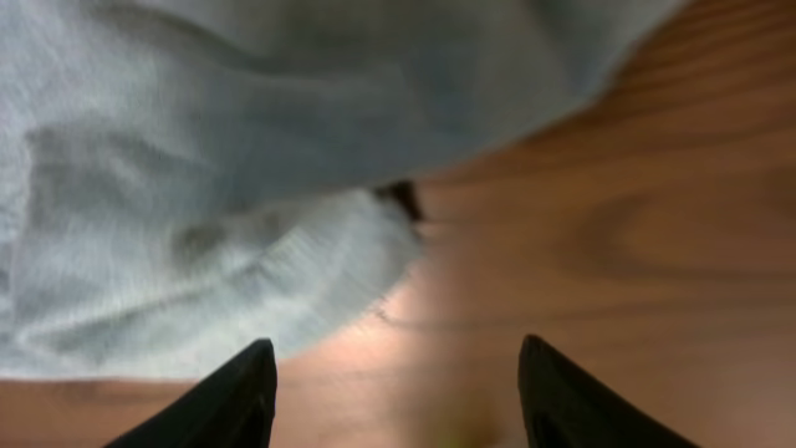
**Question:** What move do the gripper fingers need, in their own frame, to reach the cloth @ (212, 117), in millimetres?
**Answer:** 62 millimetres left, 47 millimetres up, 67 millimetres forward

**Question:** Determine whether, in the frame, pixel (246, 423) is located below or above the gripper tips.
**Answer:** below

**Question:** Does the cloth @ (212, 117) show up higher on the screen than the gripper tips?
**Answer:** yes

